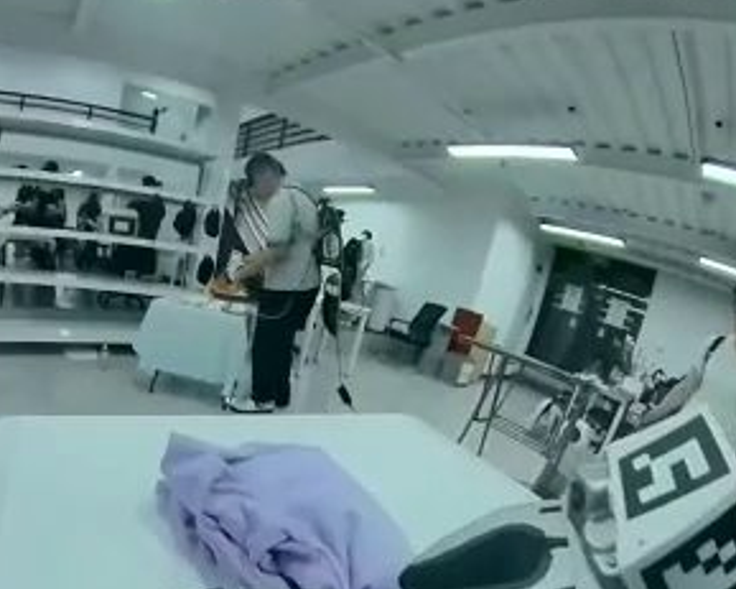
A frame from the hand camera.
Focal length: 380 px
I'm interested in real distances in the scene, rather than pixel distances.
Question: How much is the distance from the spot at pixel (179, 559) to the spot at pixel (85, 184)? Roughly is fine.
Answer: ~123 inches

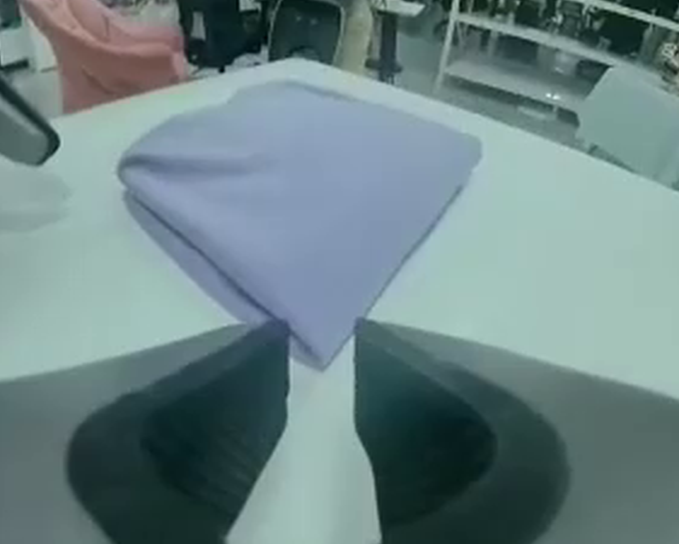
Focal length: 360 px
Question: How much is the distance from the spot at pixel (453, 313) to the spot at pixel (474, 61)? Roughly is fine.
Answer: ~146 inches

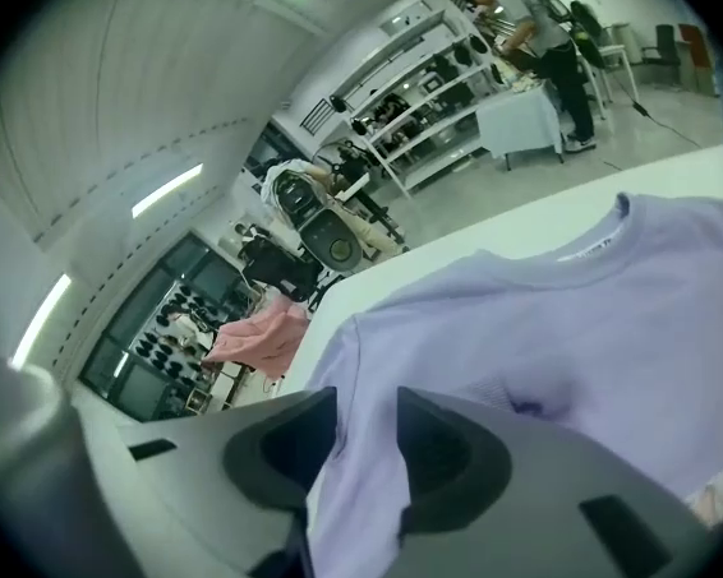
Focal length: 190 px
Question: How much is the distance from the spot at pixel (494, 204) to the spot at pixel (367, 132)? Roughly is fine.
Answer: ~76 inches

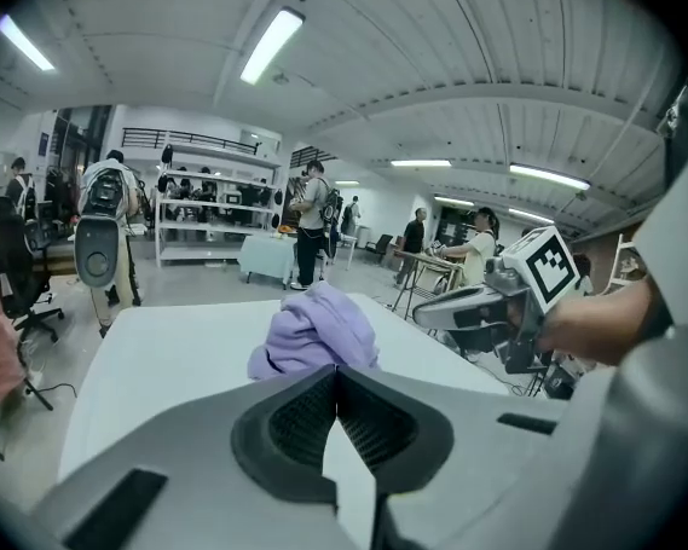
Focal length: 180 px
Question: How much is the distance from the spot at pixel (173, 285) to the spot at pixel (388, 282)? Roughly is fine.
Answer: ~152 inches

